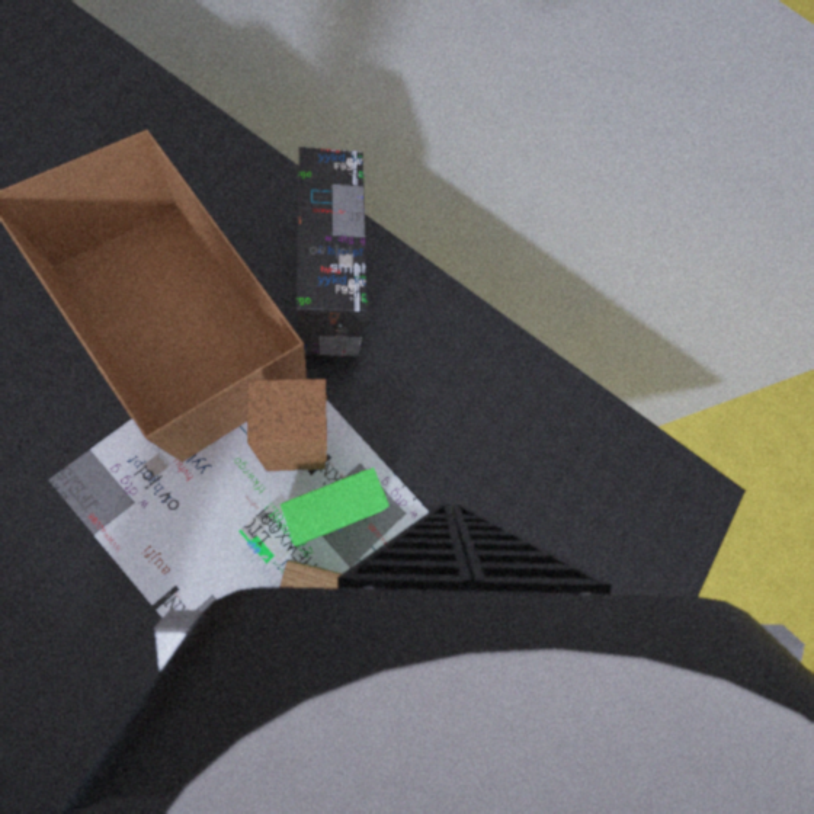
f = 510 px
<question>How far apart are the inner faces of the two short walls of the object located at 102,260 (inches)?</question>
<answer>Approx. 10.0 in</answer>
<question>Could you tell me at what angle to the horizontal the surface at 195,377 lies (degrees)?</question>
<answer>Approx. 0 degrees</answer>
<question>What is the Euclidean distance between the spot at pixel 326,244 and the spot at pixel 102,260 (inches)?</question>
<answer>Approx. 10.4 in</answer>
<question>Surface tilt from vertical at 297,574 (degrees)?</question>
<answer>Approx. 90 degrees</answer>
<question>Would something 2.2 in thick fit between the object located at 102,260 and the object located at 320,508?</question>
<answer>Yes</answer>
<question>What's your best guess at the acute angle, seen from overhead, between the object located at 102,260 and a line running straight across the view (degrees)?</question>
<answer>Approx. 53 degrees</answer>
